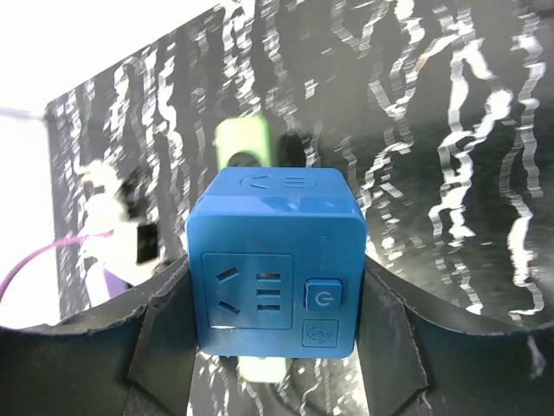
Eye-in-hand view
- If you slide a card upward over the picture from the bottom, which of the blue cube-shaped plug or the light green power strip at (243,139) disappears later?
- the light green power strip
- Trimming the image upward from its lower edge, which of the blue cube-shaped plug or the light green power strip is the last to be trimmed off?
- the light green power strip
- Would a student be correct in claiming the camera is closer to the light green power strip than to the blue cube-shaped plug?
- no
